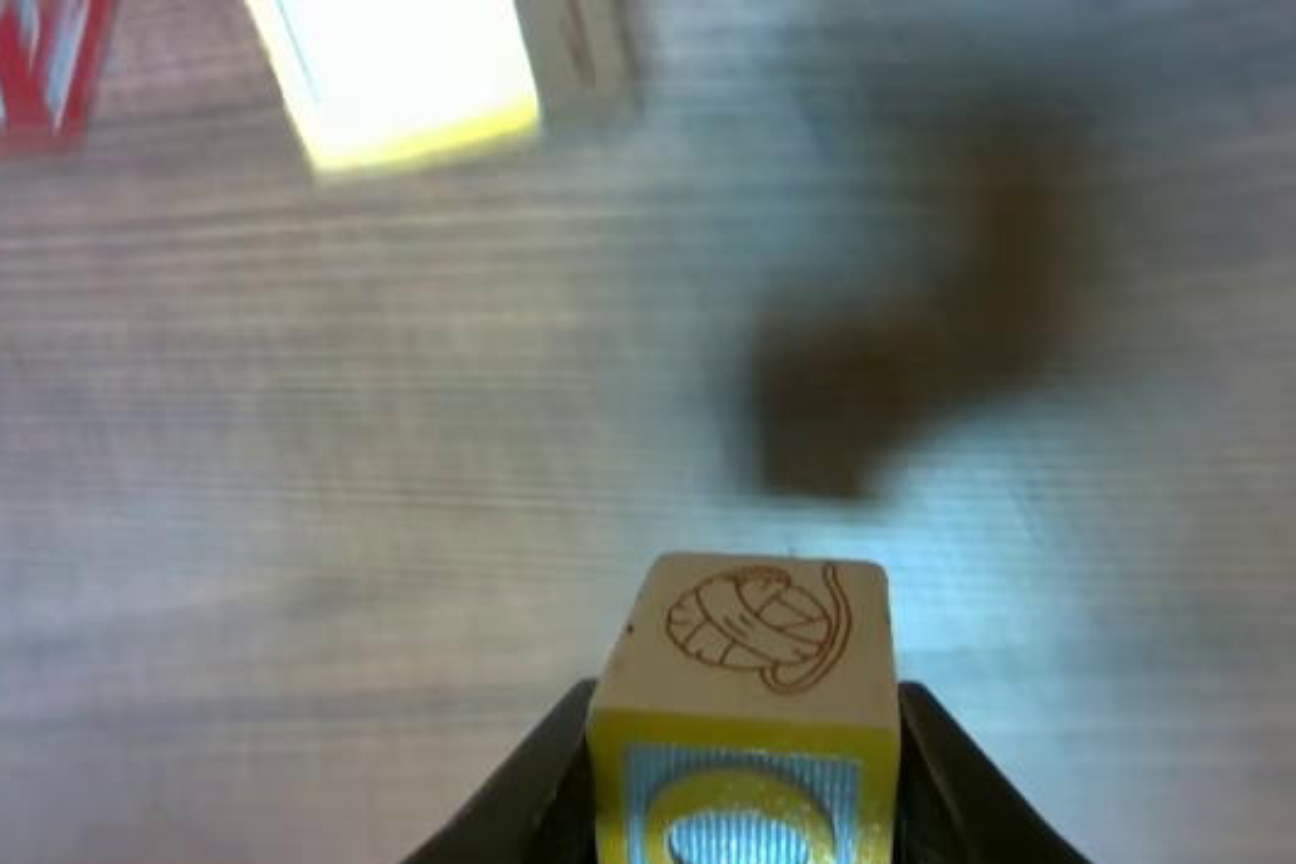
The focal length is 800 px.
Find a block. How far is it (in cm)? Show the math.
Pixel: (743, 709)
Opposite edges: (591, 716), (896, 716)
Size in pixels = 896 - 591 = 305 px
Actual size ≈ 2.9 cm
Depth = focal length * actual size / size in pixels = 800 * 2.9 / 305 = 7.6 cm
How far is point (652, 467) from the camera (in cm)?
13.5
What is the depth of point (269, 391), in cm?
14.4
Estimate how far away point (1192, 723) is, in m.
0.14
